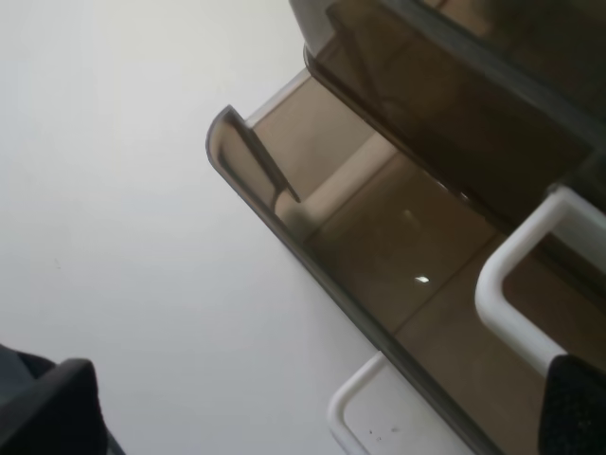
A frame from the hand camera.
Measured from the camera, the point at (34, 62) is 14.7 inches away.
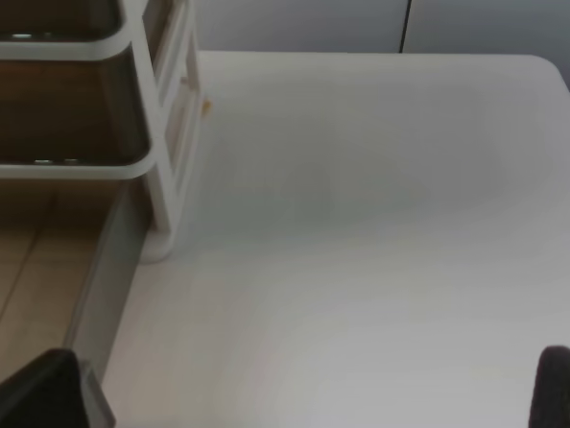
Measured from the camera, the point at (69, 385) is 4.2 inches away.
